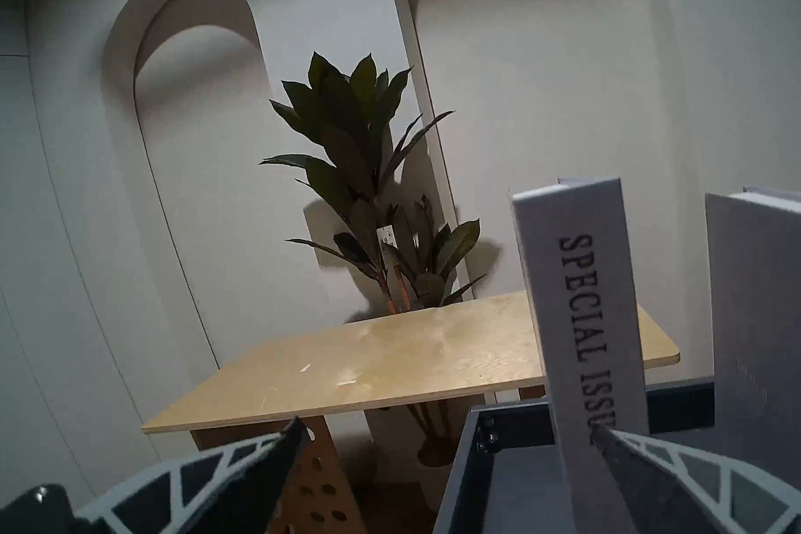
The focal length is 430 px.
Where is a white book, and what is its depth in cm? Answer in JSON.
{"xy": [571, 228], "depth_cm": 16.0}
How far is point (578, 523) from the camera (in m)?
0.201
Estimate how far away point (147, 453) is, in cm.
195.2
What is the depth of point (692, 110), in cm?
119.2
